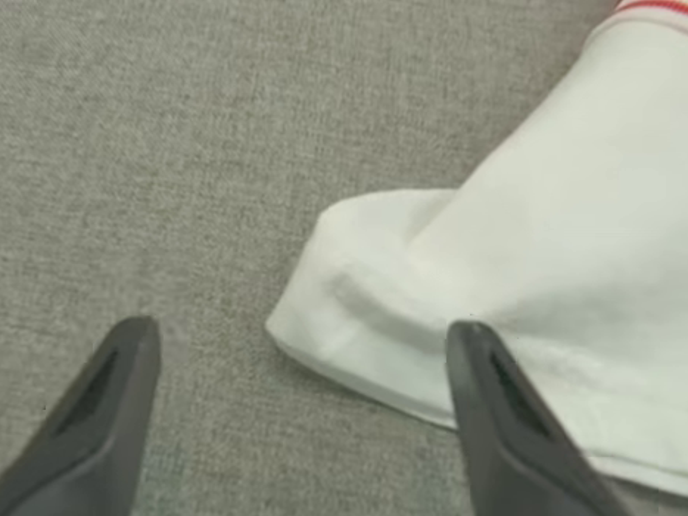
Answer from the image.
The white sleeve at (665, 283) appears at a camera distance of 13.8 centimeters.
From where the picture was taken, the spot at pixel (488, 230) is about 13.3 centimeters away.
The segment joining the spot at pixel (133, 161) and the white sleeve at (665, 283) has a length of 10.8 centimeters.
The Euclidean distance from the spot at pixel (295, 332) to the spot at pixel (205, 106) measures 6.2 centimeters.
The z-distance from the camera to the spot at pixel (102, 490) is 7.7 centimeters.
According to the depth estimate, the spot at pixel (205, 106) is 16.1 centimeters from the camera.
